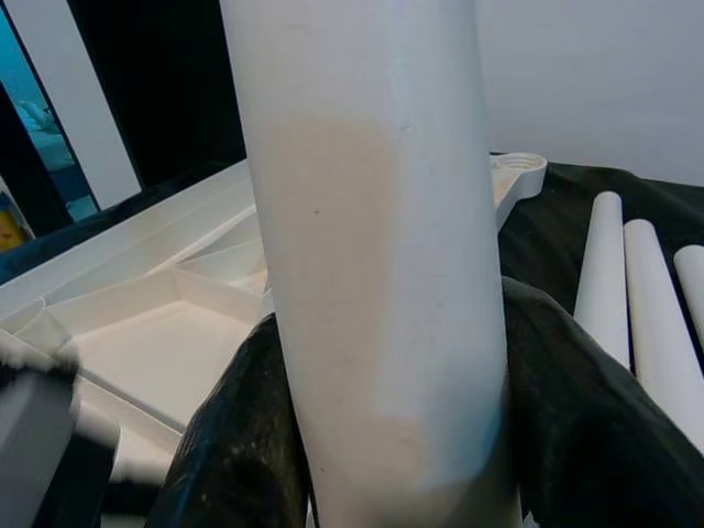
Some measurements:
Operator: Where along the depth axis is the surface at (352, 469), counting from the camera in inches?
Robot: 2.4 inches
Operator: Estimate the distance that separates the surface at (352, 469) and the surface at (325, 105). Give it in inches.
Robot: 1.9 inches
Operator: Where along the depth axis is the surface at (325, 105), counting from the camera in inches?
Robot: 2.2 inches
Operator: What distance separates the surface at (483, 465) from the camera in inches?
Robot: 2.4 inches
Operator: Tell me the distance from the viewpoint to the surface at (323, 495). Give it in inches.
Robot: 2.6 inches
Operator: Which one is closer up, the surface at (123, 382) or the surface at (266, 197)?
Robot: The surface at (266, 197)
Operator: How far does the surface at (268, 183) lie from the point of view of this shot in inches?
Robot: 2.4 inches
